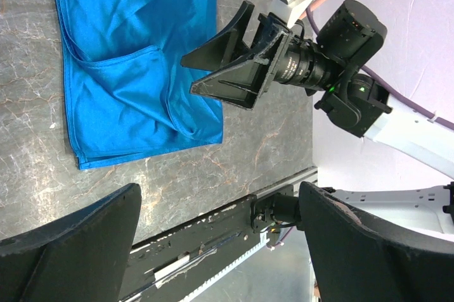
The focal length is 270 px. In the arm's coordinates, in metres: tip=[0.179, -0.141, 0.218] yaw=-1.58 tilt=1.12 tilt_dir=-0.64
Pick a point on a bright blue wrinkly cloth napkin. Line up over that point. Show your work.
Bright blue wrinkly cloth napkin: at (137, 118)
Spot straight below the gripper: (60, 161)
Gap right in the image ≈ 0.094 m
Gap up in the image ≈ 0.048 m
Image right, in the arm's axes = (cos(yaw), sin(yaw)) = (cos(-1.58), sin(-1.58)) = (-0.009, -1.000)
Image up, in the arm's axes = (-sin(yaw), cos(yaw)) = (1.000, -0.009)
Move = gap right * image right + gap up * image up = 0.094 * (-0.009, -1.000) + 0.048 * (1.000, -0.009) = (0.047, -0.094) m
New position = tip + move = (0.179, -0.141) + (0.047, -0.094) = (0.226, -0.235) m
Distance to move = sqrt(0.047^2 + (-0.094)^2) = 0.105 m
Already lined up (within 0.02 m)? 0.105 >= 0.02, so no
